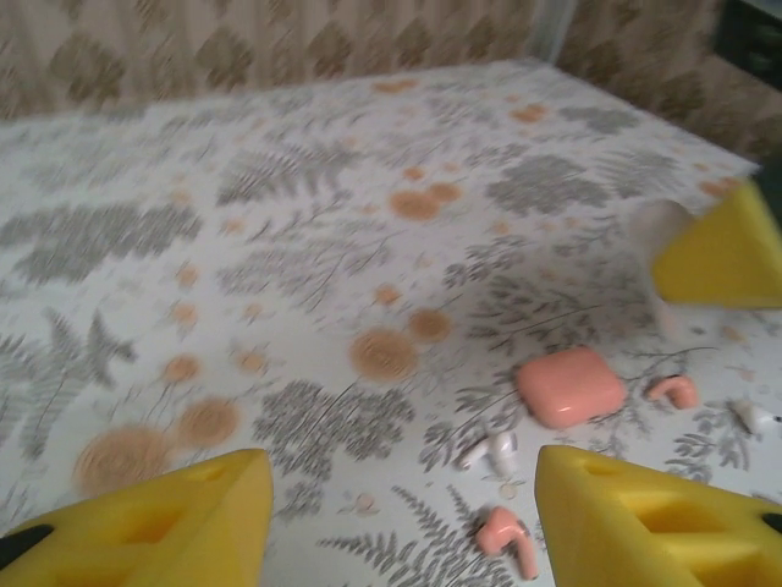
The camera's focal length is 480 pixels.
Prompt: Does the pink case @ (x=568, y=385) come in narrower than 4.2 centimetres?
Options: No | Yes
Response: No

Prompt: Move the pink case @ (x=568, y=385), not the camera: which way, horizontally, gets it centred in the image?
Options: left | right
Response: left

Prompt: Toward the white earbud @ (x=489, y=454), how far does the pink case @ (x=568, y=385) need to go in each camera direction: left/right, up/down, forward/back?
Options: right: 4.9 centimetres, then up: 3.2 centimetres, then back: 2.0 centimetres | left: 4.9 centimetres, then down: 3.2 centimetres, then back: 2.0 centimetres | left: 4.9 centimetres, then up: 3.2 centimetres, then back: 2.0 centimetres | right: 4.9 centimetres, then down: 3.2 centimetres, then back: 2.0 centimetres
Response: left: 4.9 centimetres, then down: 3.2 centimetres, then back: 2.0 centimetres

